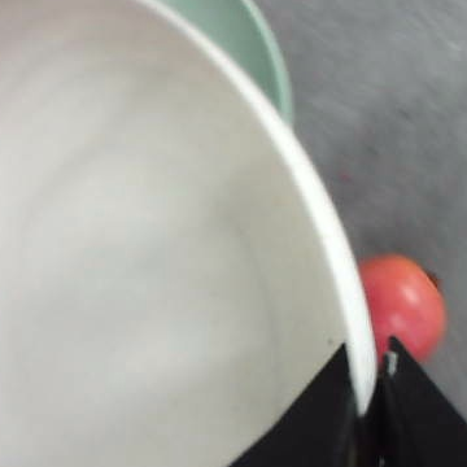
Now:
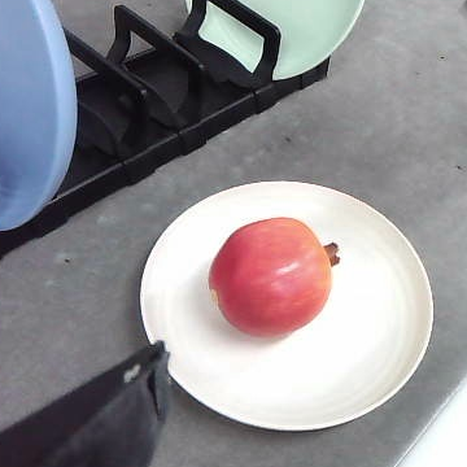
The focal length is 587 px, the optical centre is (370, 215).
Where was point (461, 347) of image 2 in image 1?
out of view
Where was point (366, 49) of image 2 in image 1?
[305, 124]
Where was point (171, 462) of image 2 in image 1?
out of view
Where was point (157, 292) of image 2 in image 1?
out of view
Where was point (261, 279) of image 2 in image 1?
out of view
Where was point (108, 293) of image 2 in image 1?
out of view
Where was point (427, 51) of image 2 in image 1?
[385, 106]
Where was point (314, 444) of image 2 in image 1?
out of view
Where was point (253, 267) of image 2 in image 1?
out of view
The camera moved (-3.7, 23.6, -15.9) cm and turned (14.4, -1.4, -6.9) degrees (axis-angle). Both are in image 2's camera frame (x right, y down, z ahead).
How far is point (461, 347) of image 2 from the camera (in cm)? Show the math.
In image 1: out of view, so can't triangulate
Estimated depth ~ 44.6 cm
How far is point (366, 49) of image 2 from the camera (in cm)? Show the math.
In image 1: (305, 124)
Lens distortion: small
Without the rotation = (305, 124) rotated by (-14.4, 1.4, 6.9) degrees = (322, 266)
Parallax in y = 266 - 49 = 217 px
Pixels from centre = 266 - 215 = 51 px
Depth = (focal length * move down - pixels from centre * move ahead) / parallax = (587 * 23.6 - 51 * (-15.9)) / 217 = (13853.2 - (-810.9)) / 217 = 14664.1 / 217 = 67.6 cm
